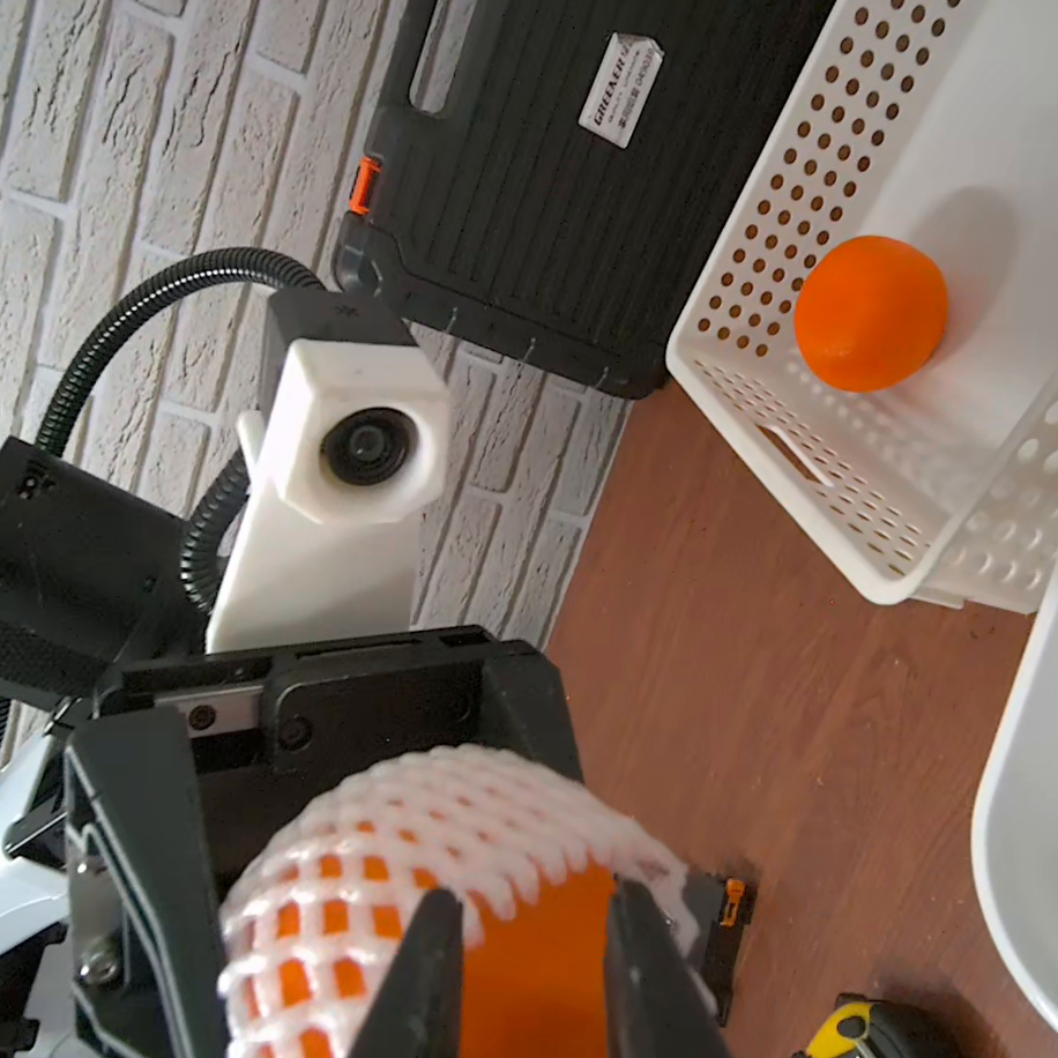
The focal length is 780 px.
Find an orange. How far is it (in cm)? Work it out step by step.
Position in the image: (872, 302)
Opposite edges: (818, 263), (921, 365)
Size in the image = sqrt((921 - 818)^2 + (365 - 263)^2) = 145 px
Physical size: about 7.1 cm
Distance = focal length * physical size / size in the image = 780 * 7.1 / 145 = 38.2 cm
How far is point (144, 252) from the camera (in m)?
0.621
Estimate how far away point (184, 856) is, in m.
0.129
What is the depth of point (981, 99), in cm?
41.5
